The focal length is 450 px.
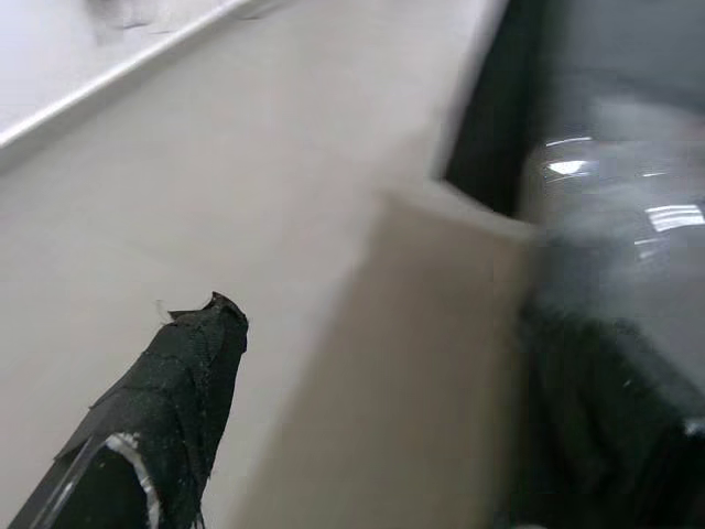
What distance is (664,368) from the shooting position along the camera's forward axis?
7.1cm

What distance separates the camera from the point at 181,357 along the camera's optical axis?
73 mm

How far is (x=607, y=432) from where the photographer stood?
74 millimetres

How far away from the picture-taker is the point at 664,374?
70mm

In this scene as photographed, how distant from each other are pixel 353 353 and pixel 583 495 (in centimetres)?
76.7

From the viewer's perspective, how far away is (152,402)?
0.064 m

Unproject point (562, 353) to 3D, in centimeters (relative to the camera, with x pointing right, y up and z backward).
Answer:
(4.1, -1.7, -8.9)

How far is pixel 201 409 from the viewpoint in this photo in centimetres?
7.3

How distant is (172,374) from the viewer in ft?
0.229

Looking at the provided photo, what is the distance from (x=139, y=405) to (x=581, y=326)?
0.078m

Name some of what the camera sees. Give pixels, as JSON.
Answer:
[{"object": "pale floor", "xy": [221, 198]}]

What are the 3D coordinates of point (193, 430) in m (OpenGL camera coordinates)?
(-0.025, -0.025, -0.070)

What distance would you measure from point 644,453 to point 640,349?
0.056 ft

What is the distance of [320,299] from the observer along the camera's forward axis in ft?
2.819
